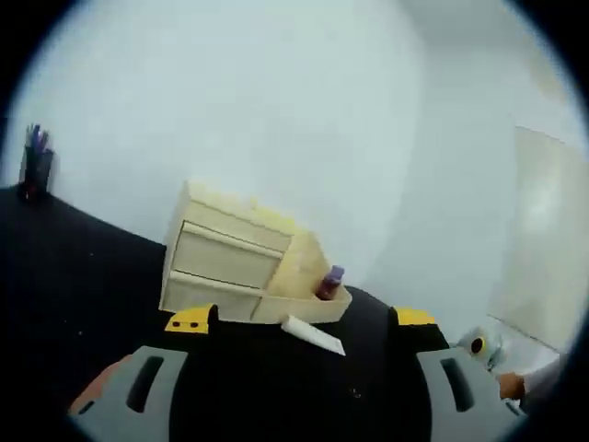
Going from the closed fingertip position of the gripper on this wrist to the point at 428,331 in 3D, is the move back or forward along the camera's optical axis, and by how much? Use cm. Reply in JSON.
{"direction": "back", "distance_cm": 5.8}

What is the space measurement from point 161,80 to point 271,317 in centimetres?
48.1

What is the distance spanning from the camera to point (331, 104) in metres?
0.459

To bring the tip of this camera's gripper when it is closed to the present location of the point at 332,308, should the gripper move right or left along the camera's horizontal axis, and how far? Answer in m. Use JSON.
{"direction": "right", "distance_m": 0.069}

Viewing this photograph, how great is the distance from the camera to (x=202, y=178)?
351mm

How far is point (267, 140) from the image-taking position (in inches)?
15.81

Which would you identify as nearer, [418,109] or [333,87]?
[333,87]

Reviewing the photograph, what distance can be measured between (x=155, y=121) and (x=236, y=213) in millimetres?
283

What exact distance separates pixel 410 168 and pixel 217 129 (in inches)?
31.21

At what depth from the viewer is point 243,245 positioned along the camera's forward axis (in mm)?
212

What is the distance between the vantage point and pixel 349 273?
69.3 cm

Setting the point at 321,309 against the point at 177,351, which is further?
the point at 321,309

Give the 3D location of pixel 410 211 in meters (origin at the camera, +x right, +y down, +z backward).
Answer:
(0.470, -0.041, -0.712)

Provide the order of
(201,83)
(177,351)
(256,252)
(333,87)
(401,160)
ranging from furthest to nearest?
(401,160)
(333,87)
(201,83)
(256,252)
(177,351)

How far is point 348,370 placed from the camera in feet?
0.711

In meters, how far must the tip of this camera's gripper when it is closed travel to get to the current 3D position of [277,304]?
0.160

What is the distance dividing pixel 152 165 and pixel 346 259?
0.633 meters

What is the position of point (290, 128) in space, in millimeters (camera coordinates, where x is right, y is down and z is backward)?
(-18, -217, -421)

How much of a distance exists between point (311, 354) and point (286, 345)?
39mm

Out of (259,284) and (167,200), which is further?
(167,200)

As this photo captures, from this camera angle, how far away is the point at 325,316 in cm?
33.8

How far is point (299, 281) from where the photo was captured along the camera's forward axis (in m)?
0.372

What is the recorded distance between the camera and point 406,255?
0.676 metres

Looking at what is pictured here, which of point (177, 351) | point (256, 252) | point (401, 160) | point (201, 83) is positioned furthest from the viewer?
point (401, 160)

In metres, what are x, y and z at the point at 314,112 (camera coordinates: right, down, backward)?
(0.042, -0.275, -0.441)

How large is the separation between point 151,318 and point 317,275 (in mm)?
335

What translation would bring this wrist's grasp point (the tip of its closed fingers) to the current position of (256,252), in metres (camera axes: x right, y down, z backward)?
(-0.046, -0.013, -0.100)
